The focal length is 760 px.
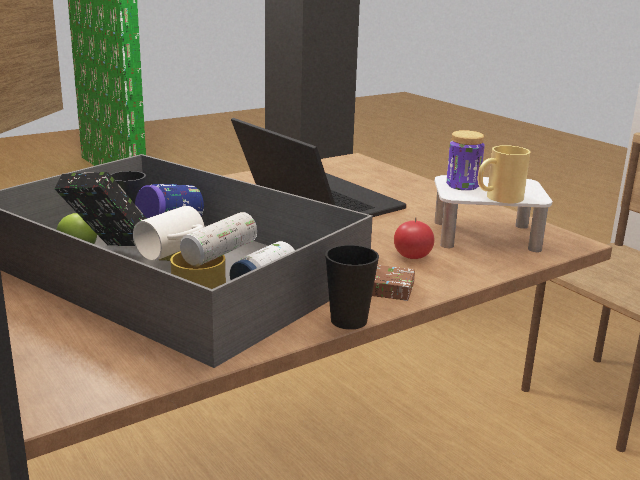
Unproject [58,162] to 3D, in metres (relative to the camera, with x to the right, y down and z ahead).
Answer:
(-1.715, -0.508, 4.974)

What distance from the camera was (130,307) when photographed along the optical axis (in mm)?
1150

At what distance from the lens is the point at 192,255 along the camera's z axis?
46.92 inches

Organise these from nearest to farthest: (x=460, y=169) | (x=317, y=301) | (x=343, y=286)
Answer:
(x=343, y=286)
(x=317, y=301)
(x=460, y=169)

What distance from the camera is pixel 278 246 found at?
1.314m

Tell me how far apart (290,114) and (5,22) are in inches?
144.74

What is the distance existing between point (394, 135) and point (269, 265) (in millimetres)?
4937

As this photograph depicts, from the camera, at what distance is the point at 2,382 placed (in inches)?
33.66

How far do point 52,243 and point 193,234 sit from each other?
9.45 inches

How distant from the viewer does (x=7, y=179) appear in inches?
181.27

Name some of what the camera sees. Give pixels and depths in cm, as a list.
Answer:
- jar (168, 199): 143.8 cm
- can (218, 239): 120.4 cm

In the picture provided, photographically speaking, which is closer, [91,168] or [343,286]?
[343,286]

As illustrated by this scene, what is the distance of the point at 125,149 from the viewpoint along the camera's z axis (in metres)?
4.409

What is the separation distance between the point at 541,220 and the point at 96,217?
0.845m

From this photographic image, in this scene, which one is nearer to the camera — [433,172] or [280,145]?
[280,145]

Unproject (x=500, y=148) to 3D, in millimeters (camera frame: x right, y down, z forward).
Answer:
(356, -180, 1494)

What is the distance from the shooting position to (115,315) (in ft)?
3.871

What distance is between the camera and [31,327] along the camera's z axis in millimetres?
1165
